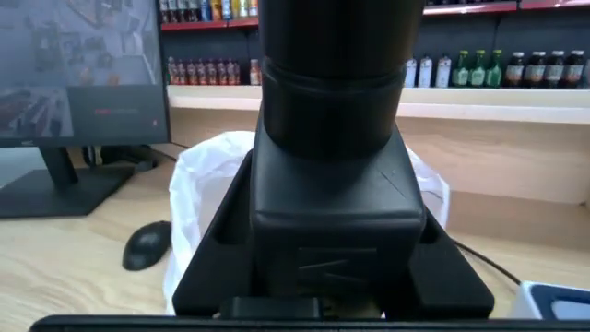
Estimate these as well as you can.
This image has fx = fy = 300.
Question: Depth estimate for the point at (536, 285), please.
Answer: Approx. 0.262 metres

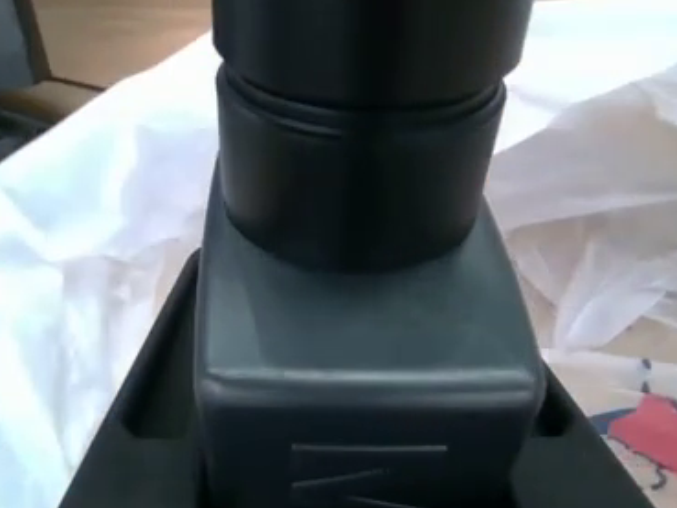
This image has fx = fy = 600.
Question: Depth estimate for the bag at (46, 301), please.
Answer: Approx. 0.127 metres

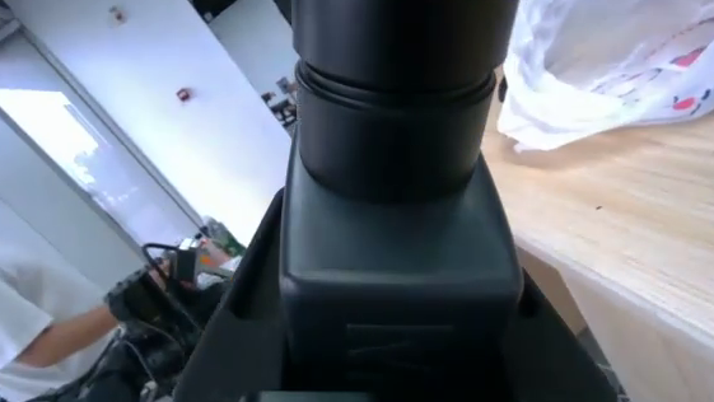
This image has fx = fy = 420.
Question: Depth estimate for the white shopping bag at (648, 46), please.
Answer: Approx. 0.516 metres

